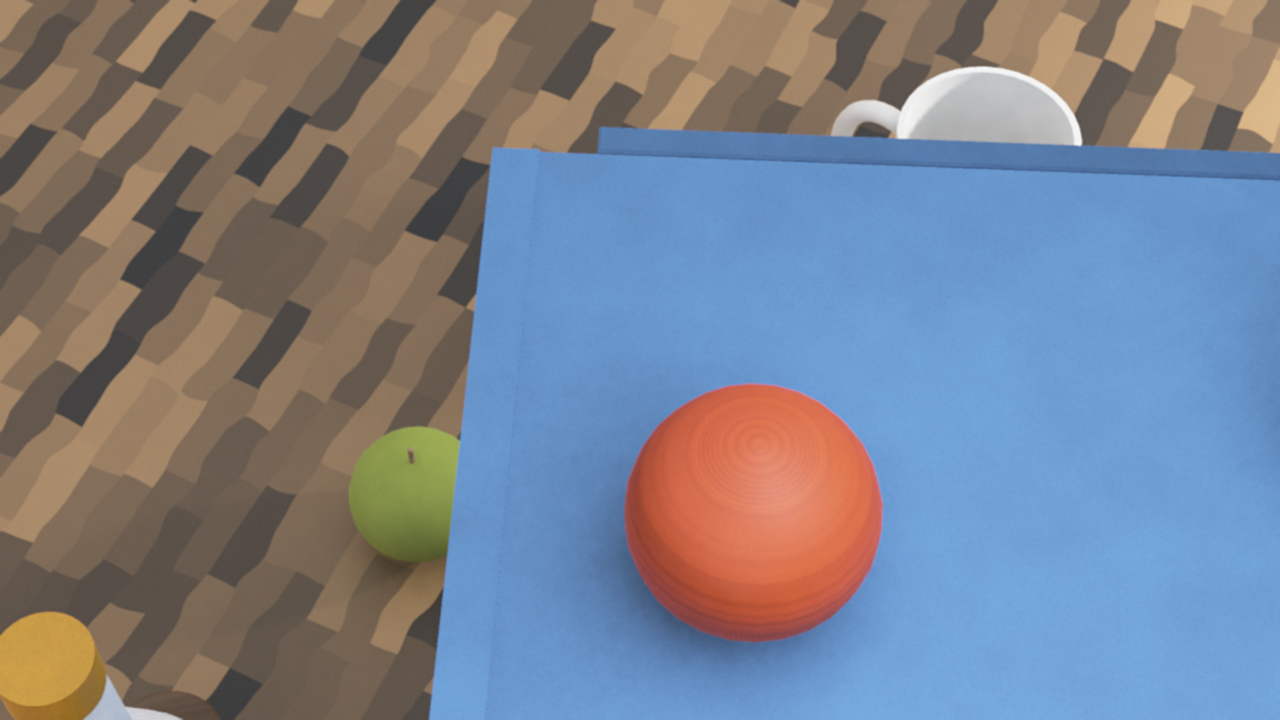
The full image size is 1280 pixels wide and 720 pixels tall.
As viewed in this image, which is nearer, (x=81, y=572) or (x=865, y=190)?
(x=865, y=190)

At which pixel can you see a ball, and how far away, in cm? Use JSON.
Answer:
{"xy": [753, 513], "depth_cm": 44.5}

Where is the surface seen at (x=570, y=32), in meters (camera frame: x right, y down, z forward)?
(-0.038, -0.177, 1.162)

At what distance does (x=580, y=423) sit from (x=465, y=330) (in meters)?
0.54

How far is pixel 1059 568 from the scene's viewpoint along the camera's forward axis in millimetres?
498

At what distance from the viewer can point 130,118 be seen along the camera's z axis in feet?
3.70

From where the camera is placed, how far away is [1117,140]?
1.12 meters

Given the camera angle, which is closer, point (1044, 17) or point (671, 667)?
point (671, 667)

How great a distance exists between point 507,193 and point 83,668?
19.0 cm

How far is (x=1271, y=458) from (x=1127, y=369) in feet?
0.13

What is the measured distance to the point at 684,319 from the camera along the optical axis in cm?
53.8

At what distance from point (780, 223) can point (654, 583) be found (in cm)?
12.9

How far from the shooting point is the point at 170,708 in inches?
35.14

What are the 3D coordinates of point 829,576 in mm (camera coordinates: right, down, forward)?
(40, 46, 453)

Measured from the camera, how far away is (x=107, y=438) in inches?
39.97

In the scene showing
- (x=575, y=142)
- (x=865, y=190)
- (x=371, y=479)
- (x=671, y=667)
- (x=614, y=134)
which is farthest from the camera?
(x=575, y=142)

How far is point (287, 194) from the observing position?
3.604ft

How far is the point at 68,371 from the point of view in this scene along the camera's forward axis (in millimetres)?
1037
